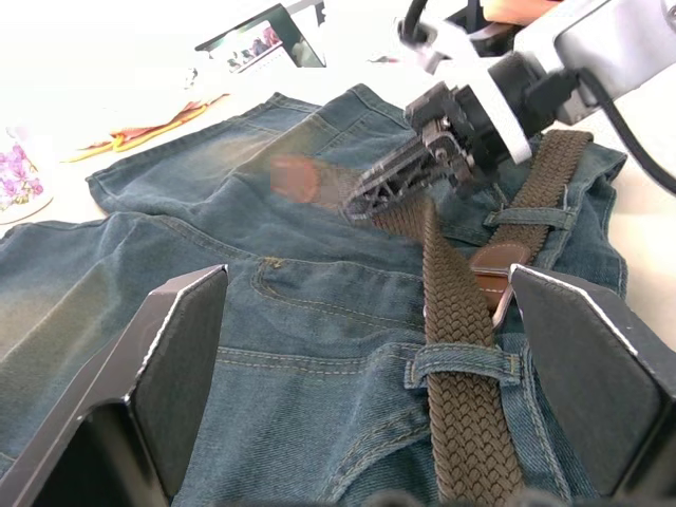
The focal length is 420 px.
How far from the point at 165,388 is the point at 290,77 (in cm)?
67.9

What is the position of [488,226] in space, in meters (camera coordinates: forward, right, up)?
(0.266, 0.096, 0.018)

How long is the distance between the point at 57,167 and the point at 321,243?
1.424ft

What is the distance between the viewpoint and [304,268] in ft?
0.911

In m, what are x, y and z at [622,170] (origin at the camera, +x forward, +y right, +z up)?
(0.318, 0.220, 0.065)

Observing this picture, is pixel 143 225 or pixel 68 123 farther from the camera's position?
pixel 68 123

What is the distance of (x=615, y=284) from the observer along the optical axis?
214 mm

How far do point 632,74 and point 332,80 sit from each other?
0.488 metres

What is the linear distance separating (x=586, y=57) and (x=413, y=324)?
0.152m

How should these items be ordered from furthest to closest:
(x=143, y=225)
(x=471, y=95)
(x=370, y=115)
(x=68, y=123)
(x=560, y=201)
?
1. (x=68, y=123)
2. (x=370, y=115)
3. (x=143, y=225)
4. (x=560, y=201)
5. (x=471, y=95)

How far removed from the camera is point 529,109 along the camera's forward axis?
20.2 centimetres

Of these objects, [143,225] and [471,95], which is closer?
[471,95]

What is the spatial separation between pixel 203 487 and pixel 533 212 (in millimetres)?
234

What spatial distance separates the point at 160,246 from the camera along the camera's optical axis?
31.5 cm

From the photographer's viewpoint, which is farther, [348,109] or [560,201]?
[348,109]

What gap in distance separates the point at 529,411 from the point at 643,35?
16.6cm

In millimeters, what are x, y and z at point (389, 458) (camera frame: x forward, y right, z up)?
(163, 20, -81)

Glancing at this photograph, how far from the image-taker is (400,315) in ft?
0.758

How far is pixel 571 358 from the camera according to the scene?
7.7 centimetres

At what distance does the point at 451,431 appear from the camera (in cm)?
15.5

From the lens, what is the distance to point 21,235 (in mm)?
381

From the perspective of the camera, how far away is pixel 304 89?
609mm

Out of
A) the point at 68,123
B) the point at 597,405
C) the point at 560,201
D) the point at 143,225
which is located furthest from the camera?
the point at 68,123
